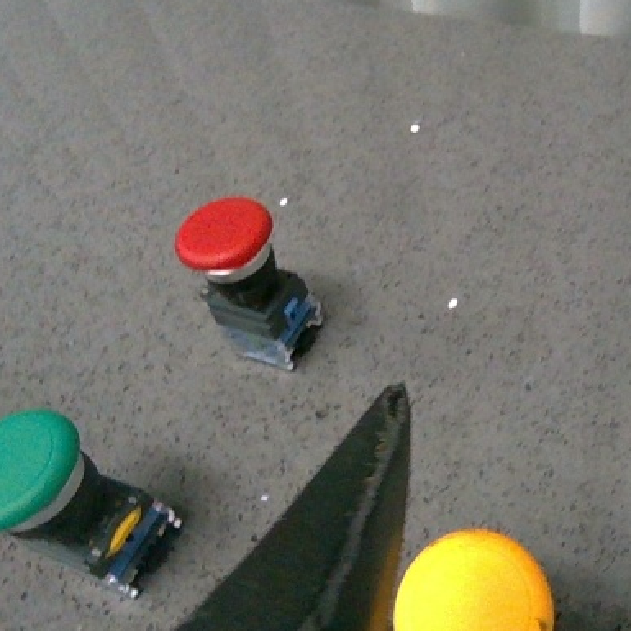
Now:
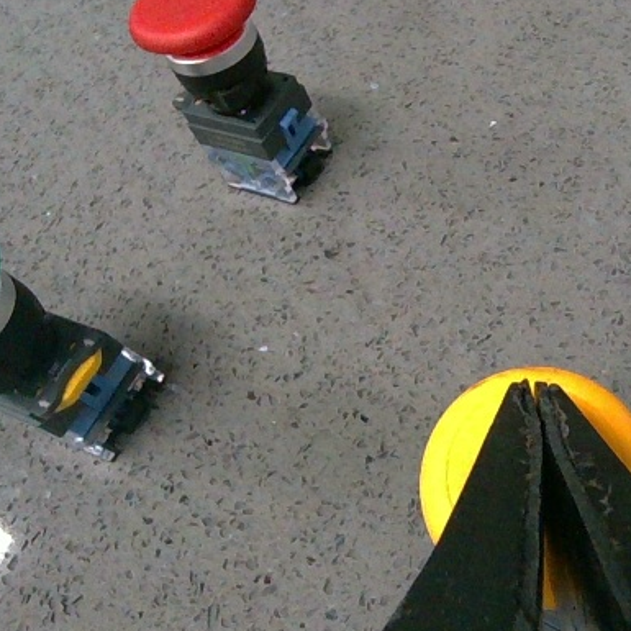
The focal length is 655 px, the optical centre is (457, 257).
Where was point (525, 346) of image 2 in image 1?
[475, 495]
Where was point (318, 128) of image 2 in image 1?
[313, 309]
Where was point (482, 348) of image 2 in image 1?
[442, 496]
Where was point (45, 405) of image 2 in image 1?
[96, 553]
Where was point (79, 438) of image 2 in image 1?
[113, 579]
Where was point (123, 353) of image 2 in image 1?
[153, 505]
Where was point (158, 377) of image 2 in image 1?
[176, 523]
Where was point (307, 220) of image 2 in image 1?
[301, 385]
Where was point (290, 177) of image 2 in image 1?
[289, 351]
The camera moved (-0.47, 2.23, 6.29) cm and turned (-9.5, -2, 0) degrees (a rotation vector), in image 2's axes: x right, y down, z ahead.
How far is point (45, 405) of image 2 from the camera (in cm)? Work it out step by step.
Same point in image 1: (96, 553)
Lens distortion: small
Corrected for the turn = (96, 553) rotated by (9.5, 2, 0) degrees = (145, 426)
Disparity in x = 145 - 45 = 100 px
Pixels from centre = 145 - 457 = -312 px
Depth = (focal length * move right - pixels from centre * move ahead) / disparity = (655 * (-0.47) - (-312) * 6.29) / 100 = (-307.85 - (-1962.48)) / 100 = 1654.63 / 100 = 16.5 cm
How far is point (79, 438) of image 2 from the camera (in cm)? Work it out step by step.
Same point in image 1: (113, 579)
Lens distortion: small
Corrected for the turn = (113, 579) rotated by (9.5, 2, 0) degrees = (162, 449)
Disparity in x = 162 - 79 = 83 px
Pixels from centre = 162 - 457 = -295 px
Depth = (focal length * move right - pixels from centre * move ahead) / disparity = (655 * (-0.47) - (-295) * 6.29) / 83 = (-307.85 - (-1855.55)) / 83 = 1547.7 / 83 = 18.6 cm
